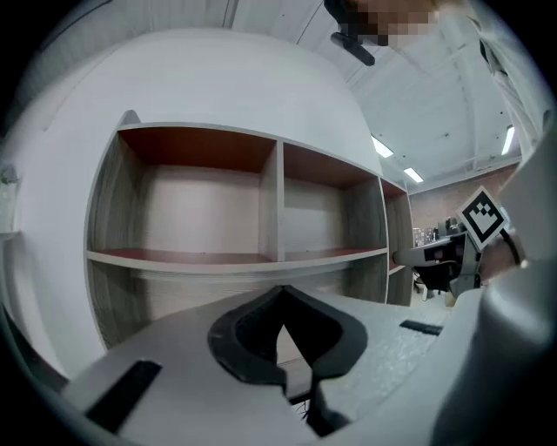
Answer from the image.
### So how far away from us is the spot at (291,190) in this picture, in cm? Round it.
36 cm.

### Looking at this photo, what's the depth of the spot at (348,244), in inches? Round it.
16 in.

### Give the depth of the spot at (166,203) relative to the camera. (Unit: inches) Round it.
9 in.

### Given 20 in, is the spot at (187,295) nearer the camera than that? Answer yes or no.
Yes.

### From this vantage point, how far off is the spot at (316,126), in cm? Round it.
46 cm.

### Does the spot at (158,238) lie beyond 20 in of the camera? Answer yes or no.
No.

